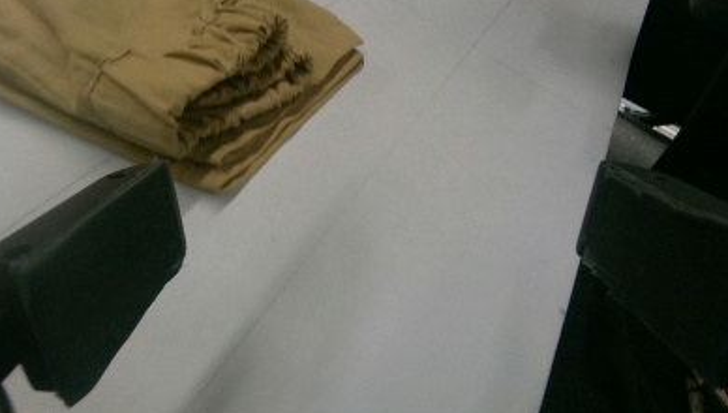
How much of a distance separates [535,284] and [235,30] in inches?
6.84

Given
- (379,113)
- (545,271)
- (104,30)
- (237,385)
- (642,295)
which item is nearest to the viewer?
(642,295)

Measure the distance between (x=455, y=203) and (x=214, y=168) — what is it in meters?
0.11

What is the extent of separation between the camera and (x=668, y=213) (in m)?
0.07

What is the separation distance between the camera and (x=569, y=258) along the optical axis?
0.20 metres

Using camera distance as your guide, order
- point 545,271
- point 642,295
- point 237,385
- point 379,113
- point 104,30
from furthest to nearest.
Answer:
point 379,113 → point 545,271 → point 104,30 → point 237,385 → point 642,295

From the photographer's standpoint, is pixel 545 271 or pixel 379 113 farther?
pixel 379 113

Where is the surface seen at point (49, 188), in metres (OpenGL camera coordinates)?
(-0.120, 0.007, -0.150)

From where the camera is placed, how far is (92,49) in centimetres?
14.8

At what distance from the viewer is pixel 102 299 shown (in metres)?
0.06

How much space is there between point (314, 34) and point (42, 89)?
0.13m

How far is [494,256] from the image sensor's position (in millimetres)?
190

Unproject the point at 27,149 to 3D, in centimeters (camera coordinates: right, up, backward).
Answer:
(-13.5, 2.3, -15.7)

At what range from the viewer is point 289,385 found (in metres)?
0.14

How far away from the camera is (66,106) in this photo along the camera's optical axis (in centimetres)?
15.5

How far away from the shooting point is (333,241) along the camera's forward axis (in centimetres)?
17.1

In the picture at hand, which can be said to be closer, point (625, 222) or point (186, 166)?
point (625, 222)

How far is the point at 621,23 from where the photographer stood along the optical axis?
0.37m

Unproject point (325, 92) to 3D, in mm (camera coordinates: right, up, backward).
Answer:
(-20, 60, -214)

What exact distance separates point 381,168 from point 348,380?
100 mm

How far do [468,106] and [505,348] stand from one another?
5.59 inches

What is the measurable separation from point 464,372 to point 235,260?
0.322 feet

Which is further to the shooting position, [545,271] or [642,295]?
[545,271]
